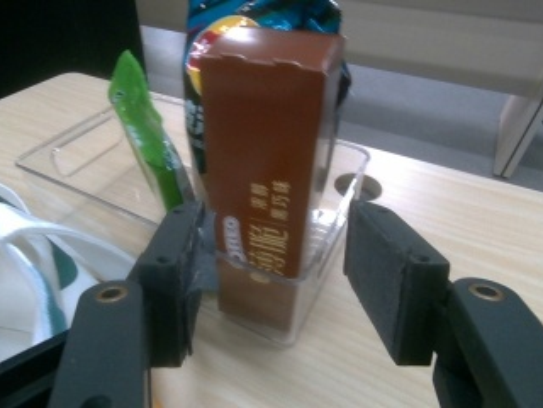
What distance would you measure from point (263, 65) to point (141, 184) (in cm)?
28.7

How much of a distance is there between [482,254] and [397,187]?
105 mm

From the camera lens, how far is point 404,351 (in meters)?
0.08

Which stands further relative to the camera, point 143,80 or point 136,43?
point 136,43

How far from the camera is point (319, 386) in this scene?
9.52 inches

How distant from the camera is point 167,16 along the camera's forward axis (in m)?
1.73

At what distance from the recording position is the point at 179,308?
0.07 m

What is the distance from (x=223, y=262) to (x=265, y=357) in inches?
3.11

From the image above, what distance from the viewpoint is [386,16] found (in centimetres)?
138.0

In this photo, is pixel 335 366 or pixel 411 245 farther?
pixel 335 366

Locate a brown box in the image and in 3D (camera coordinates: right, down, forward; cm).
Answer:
(267,162), at (-0.2, -1.9, 17.2)

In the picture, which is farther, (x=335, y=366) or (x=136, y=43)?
(x=136, y=43)

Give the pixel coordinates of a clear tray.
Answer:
[67, 175]

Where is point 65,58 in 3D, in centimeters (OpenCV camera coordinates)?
(-81.2, -57.2, 139.0)

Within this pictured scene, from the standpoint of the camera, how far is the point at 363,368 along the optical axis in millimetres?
253

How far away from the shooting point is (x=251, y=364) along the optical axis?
9.85 inches

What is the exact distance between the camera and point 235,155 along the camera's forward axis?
175 millimetres

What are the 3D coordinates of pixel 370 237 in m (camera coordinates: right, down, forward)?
(0.023, 0.008, 0.088)

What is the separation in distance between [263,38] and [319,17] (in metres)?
0.05
